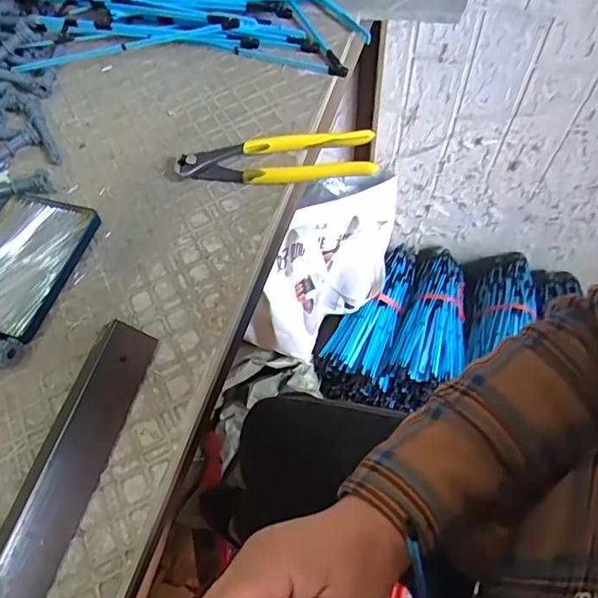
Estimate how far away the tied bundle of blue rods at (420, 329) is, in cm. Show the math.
Edges: (447, 250), (390, 408)
True size across the view ≈ 32.6 cm
Apparent size = √((447 − 390)² + (408 − 250)²) = 168 px
Focal length ≈ 520 px
Depth = focal length × true size ÷ apparent size = 520 × 32.6 ÷ 168 = 100.9 cm
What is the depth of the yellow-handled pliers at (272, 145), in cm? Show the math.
Edges: (178, 159), (368, 143)
True size across the view ≈ 16.2 cm
Apparent size = √((368 − 178)² + (159 − 143)²) = 191 px
Depth = focal length × true size ÷ apparent size = 520 × 16.2 ÷ 191 = 44.1 cm
